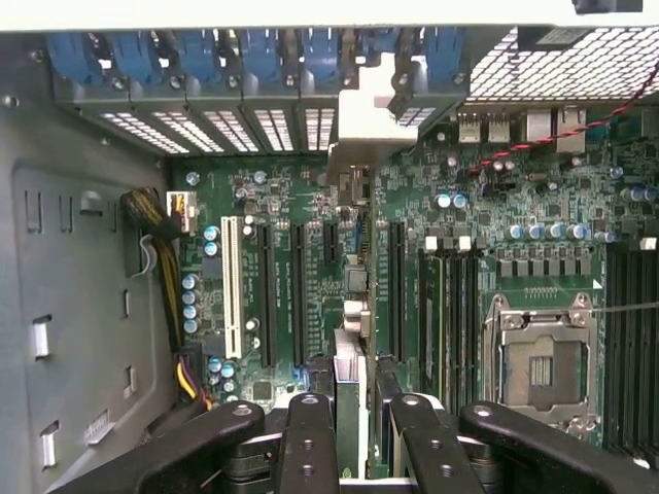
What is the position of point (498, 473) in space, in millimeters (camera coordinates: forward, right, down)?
(96, 41, 53)

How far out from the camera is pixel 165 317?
24.6 cm

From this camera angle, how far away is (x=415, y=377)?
0.26 m

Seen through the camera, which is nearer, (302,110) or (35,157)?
(35,157)

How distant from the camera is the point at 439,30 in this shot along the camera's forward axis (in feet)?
0.42

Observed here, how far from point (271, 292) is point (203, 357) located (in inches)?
2.36

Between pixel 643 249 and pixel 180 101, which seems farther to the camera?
pixel 643 249

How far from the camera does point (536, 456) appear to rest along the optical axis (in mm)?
87

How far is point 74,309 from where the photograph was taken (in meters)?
0.16

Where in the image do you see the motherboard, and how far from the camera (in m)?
[309, 205], 0.254 m

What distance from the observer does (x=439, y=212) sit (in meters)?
0.26

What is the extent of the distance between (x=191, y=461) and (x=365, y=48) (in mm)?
135

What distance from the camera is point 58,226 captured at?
14.6 centimetres

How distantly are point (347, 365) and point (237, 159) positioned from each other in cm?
16.3

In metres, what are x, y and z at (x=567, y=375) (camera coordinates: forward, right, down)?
(0.262, 0.156, 0.080)

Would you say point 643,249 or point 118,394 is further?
point 643,249

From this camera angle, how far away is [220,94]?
0.473ft

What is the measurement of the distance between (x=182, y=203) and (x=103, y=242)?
0.190 feet
